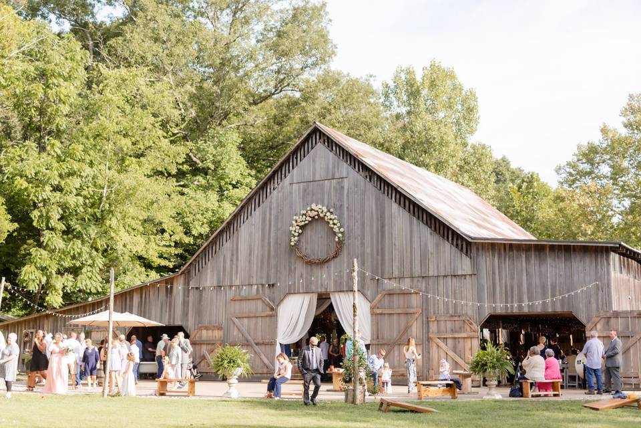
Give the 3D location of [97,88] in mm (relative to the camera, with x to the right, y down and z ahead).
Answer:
(-10023, -5635, 34031)

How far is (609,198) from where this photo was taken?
128 ft

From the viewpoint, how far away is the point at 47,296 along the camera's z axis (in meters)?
29.2

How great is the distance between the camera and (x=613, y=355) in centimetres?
1697

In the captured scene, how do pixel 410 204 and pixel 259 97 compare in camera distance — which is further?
pixel 259 97

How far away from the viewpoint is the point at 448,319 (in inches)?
861

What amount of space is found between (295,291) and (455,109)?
28279 mm

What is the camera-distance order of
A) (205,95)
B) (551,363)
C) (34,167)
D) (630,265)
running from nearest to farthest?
(551,363), (630,265), (34,167), (205,95)

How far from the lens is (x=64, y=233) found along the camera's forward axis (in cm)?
3098

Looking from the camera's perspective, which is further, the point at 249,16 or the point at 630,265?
the point at 249,16

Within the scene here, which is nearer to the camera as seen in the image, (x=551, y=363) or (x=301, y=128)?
(x=551, y=363)

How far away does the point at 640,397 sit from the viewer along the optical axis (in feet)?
47.0

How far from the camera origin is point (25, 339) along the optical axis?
92.4ft

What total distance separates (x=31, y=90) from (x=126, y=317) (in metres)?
10.9

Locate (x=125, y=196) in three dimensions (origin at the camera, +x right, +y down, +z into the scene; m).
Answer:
(-8.01, -0.70, 31.12)

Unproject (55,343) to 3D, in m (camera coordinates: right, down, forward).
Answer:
(-6.43, 3.13, 18.31)

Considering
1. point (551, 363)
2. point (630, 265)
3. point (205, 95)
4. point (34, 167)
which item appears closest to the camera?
point (551, 363)

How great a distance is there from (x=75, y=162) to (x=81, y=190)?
146 centimetres

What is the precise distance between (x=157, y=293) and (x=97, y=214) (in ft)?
19.6

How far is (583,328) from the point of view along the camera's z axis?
28688 millimetres

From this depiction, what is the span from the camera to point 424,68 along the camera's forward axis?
48781mm

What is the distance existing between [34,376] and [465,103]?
36.3 m

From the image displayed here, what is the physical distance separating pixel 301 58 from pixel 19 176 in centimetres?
1943
